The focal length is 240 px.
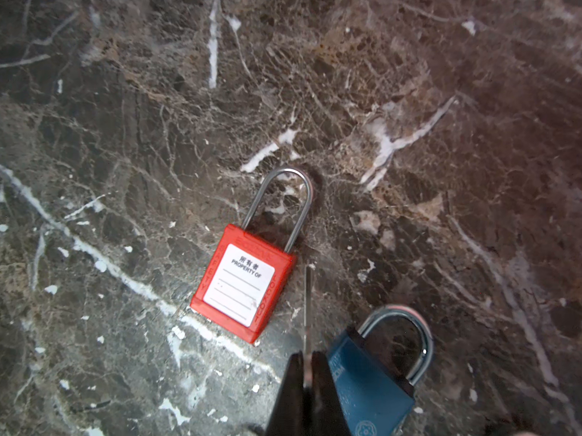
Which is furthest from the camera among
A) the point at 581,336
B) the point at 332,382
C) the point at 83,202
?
the point at 83,202

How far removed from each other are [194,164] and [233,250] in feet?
0.208

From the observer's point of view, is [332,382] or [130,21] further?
[130,21]

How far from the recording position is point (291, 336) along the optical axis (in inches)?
5.43

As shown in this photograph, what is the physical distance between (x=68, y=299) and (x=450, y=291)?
0.750 feet

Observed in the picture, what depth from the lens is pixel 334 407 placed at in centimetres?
6.3

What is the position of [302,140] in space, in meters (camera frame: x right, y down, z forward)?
(0.007, -0.043, 0.148)

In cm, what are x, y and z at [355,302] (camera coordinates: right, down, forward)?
(3.7, 4.4, 13.5)

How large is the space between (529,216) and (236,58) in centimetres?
19.0

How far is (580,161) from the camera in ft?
0.406

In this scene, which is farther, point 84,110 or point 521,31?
point 84,110

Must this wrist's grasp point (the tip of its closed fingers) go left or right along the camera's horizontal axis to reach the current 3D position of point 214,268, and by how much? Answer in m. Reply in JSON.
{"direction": "left", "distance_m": 0.043}

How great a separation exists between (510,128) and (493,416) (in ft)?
0.473

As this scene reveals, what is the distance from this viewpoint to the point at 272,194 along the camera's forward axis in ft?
0.485

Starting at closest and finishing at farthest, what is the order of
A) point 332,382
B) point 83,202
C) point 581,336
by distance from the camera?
point 332,382, point 581,336, point 83,202

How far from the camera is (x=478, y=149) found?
132 mm

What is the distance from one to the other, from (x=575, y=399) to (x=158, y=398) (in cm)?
22.4

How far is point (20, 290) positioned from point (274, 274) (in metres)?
0.172

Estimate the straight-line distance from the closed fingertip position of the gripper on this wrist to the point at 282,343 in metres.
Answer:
0.048

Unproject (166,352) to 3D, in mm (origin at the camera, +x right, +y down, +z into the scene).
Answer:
(-74, 75, 148)

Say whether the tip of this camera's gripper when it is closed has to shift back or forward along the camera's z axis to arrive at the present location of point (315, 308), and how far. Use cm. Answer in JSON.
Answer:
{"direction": "forward", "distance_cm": 4.5}

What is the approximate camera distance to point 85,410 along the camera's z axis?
0.152 meters

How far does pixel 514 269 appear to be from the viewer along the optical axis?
12.4 cm

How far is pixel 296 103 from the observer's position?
151 mm

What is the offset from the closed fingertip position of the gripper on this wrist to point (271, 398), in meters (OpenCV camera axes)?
(-0.015, 0.042, 0.044)

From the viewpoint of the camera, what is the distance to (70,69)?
0.178m

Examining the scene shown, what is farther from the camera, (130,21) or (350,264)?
(130,21)
